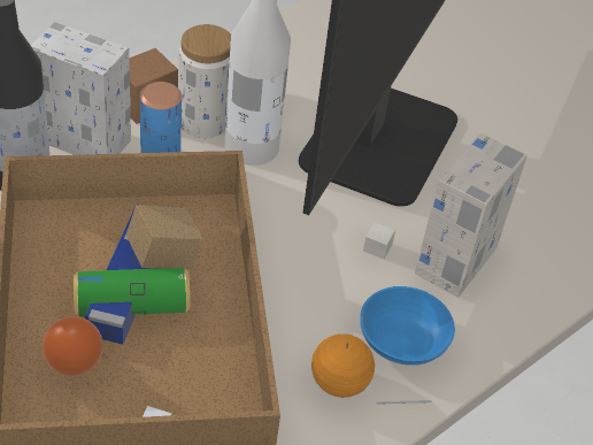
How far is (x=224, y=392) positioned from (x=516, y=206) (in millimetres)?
499

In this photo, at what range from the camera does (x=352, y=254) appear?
4.614 ft

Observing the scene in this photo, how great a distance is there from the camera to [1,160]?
54.31 inches

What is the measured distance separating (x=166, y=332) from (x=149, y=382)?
0.236ft

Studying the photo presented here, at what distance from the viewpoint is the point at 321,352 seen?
1.23 metres

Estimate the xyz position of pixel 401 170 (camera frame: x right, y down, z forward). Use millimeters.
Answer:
(142, -70, 1507)

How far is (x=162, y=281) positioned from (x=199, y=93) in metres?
0.31

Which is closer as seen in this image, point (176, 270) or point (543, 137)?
point (176, 270)

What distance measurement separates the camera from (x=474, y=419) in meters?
2.18

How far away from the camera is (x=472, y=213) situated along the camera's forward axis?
4.183 ft

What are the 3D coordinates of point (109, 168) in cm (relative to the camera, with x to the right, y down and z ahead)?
(-23.7, -6.9, 139.4)

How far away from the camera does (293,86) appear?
5.334 feet

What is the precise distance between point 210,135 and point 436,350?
1.467 ft

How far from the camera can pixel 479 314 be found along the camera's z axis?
1358mm

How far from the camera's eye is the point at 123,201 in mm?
1429

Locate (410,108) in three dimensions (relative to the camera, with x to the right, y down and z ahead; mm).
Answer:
(164, -164, 1599)

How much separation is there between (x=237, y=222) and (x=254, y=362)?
22.2 centimetres

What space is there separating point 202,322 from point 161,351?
64mm

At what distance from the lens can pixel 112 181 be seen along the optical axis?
1.41m
